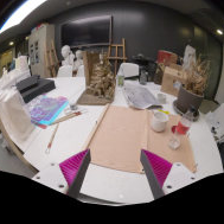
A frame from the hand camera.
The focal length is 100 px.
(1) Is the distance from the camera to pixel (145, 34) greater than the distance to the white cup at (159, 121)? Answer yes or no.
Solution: Yes
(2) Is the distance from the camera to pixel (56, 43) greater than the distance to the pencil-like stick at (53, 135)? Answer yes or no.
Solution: Yes
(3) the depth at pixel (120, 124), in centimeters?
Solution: 59.4 centimeters.
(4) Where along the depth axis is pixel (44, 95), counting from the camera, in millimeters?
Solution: Maybe 871 millimeters.
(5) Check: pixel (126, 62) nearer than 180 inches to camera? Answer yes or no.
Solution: Yes
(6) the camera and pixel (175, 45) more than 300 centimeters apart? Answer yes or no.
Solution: No
